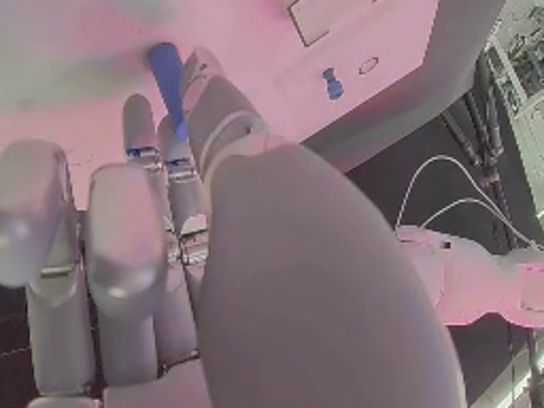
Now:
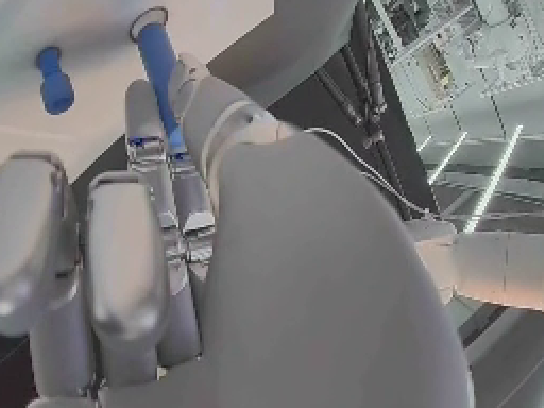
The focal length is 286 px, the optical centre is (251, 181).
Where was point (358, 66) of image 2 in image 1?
[478, 111]
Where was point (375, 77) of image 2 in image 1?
[493, 122]
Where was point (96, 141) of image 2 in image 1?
[305, 130]
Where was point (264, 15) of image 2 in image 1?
[415, 64]
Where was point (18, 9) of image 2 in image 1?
[326, 45]
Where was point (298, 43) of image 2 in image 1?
[432, 86]
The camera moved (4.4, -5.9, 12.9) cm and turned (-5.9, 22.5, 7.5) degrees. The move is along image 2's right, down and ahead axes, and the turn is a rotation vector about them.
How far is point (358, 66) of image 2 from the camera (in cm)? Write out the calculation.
In image 1: (478, 111)
Lens distortion: too large to triangulate
Estimated depth ≈ 66.0 cm
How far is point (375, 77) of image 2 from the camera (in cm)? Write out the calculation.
In image 1: (493, 122)
Lens distortion: too large to triangulate
Estimated depth ≈ 61.5 cm
